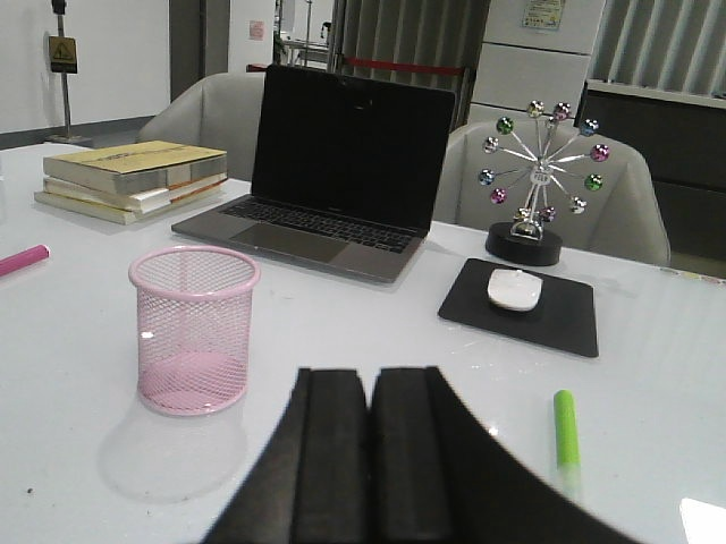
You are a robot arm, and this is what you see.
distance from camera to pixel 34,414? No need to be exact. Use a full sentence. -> Pixel 34,414 lies at roughly 39 cm from the camera.
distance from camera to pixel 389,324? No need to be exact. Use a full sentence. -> Pixel 389,324 lies at roughly 57 cm from the camera.
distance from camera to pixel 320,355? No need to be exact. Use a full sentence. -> Pixel 320,355 lies at roughly 50 cm from the camera.
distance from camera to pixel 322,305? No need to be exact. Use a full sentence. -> Pixel 322,305 lies at roughly 59 cm from the camera.
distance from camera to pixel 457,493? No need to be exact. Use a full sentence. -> Pixel 457,493 lies at roughly 8 cm from the camera.
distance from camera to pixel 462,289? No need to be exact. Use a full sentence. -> Pixel 462,289 lies at roughly 67 cm from the camera.
